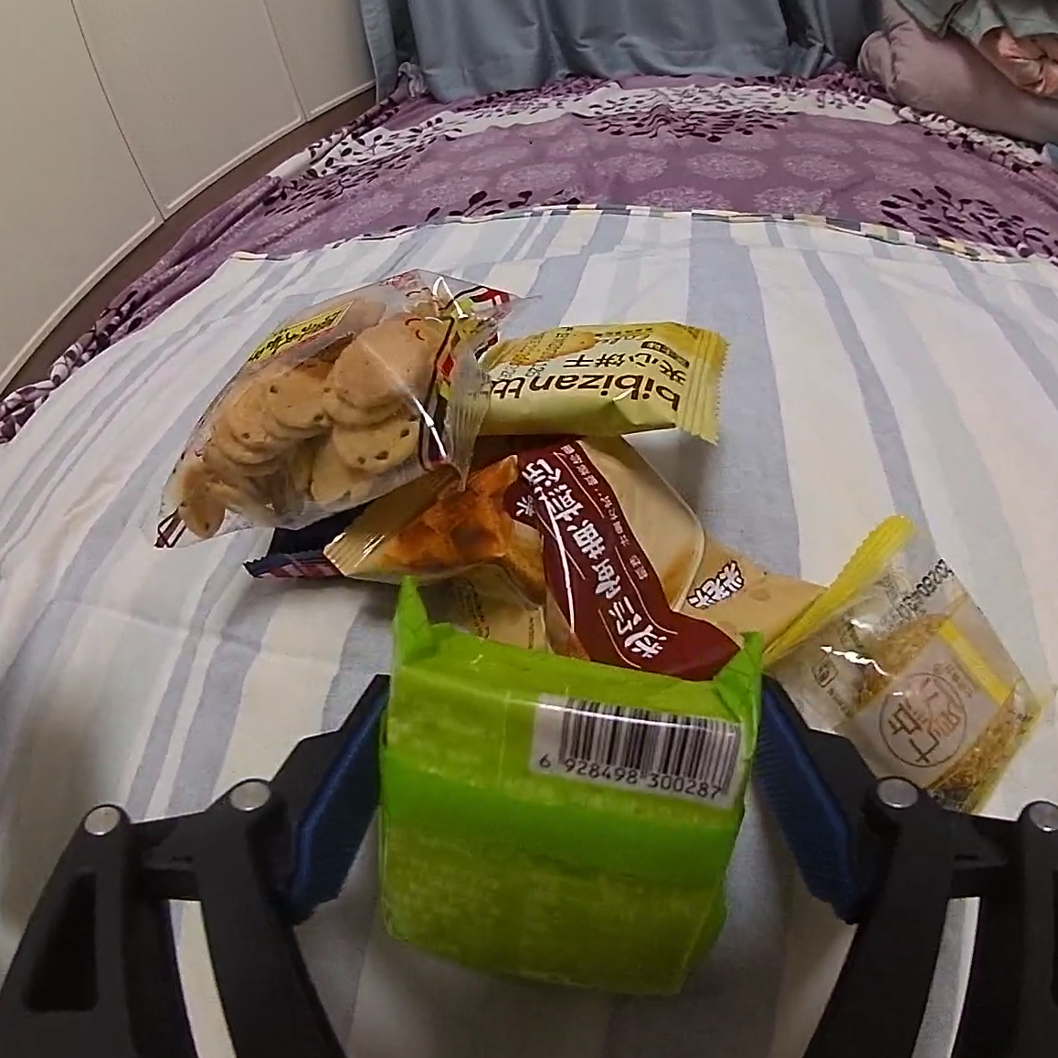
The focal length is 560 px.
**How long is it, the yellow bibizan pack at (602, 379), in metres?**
0.055 m

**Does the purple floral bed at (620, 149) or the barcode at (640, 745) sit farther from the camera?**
The purple floral bed

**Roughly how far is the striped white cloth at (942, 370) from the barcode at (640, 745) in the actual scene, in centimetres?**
20.5 cm

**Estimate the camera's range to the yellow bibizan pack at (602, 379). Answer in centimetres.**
12.3 cm

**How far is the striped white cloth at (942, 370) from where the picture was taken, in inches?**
7.4 in

